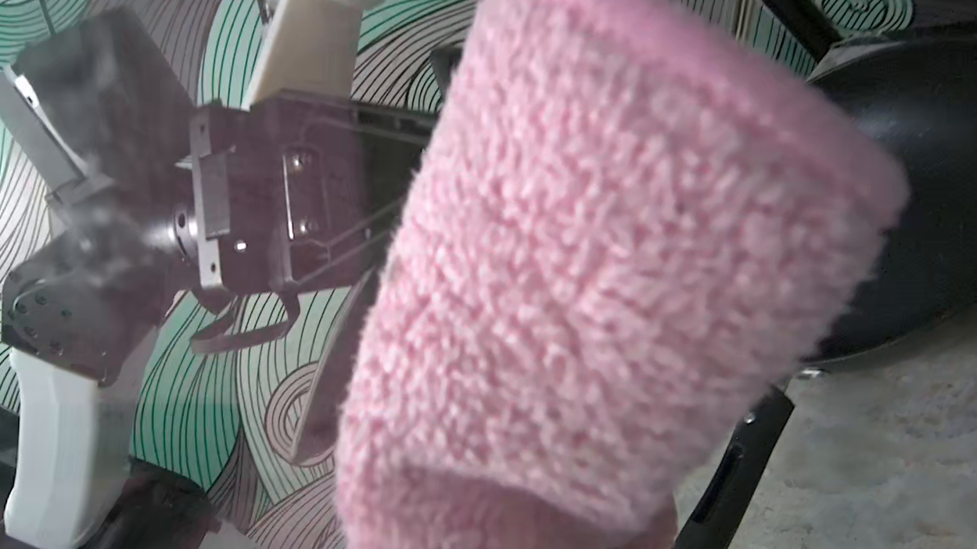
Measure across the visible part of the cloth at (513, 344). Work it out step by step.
Physical size ~ 4.2 cm
Edges: (378, 294), (734, 427)
Size in the image = sqrt((734 - 378)**2 + (427 - 294)**2) = 380 px
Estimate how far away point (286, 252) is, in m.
0.18
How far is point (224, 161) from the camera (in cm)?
18.3
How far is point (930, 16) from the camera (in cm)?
59.2
